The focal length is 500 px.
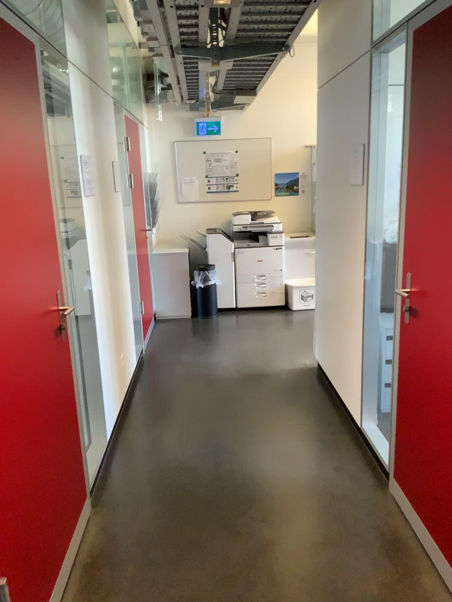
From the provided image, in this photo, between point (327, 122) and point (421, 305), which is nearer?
point (421, 305)

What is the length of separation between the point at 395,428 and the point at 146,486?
1.30 meters

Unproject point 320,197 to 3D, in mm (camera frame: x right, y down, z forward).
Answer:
(625, -637, 3277)

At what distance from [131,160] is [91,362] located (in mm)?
2235

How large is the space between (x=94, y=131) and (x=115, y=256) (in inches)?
33.8

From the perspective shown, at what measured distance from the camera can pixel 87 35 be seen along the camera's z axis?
8.92ft

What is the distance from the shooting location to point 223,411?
11.2 feet

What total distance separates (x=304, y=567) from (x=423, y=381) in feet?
2.97

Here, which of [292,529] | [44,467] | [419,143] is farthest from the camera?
[292,529]

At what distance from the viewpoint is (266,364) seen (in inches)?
167

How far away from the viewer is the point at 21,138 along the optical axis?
1682 millimetres

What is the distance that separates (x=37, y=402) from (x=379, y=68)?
7.35 ft

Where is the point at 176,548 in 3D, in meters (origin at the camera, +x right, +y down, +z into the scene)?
(-0.21, 1.10, 2.17)

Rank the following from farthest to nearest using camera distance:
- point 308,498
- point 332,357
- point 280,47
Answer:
point 332,357
point 280,47
point 308,498

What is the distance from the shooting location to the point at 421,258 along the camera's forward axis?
2.03 meters

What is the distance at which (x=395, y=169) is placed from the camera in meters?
2.49

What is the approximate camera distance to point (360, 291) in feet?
9.63

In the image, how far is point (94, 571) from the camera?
2.06m

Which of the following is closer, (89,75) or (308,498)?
(308,498)

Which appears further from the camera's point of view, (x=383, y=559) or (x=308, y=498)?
(x=308, y=498)

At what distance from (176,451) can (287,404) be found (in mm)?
923

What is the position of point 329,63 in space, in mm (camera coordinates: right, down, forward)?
(650, -1436, 3100)

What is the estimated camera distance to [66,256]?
7.37 feet
